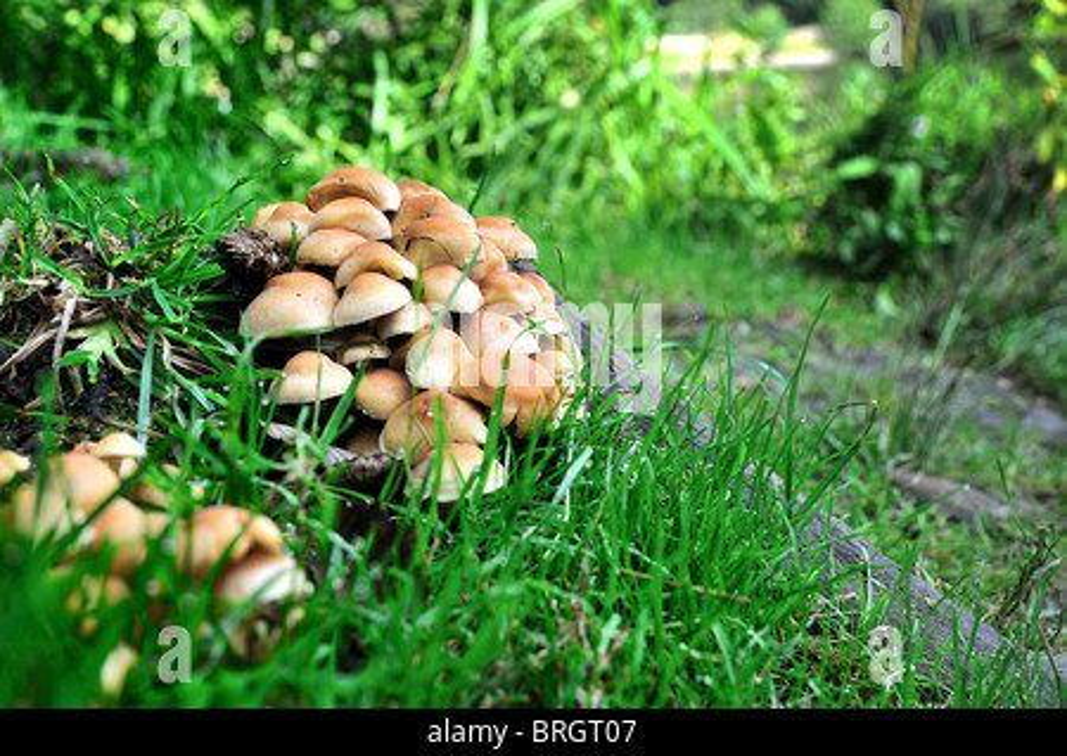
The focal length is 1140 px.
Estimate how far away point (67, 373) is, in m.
0.486
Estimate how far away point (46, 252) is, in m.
0.516
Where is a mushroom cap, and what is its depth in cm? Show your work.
Pixel: (432, 423)
Opposite edges: (380, 437), (480, 413)
Apparent span = √((480 - 380)² + (437 - 413)²) = 103 px
Physical span ≈ 4.2 cm
Depth = focal length × physical span / apparent span = 1140 × 4.2 / 103 = 46.5 cm
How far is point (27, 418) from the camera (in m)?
0.477
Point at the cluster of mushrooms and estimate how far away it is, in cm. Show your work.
Pixel: (413, 323)
Opposite edges: (278, 202), (529, 432)
Apparent span = √((529 - 278)² + (432 - 202)²) = 340 px
Physical span ≈ 14.8 cm
Depth = focal length × physical span / apparent span = 1140 × 14.8 / 340 = 49.6 cm
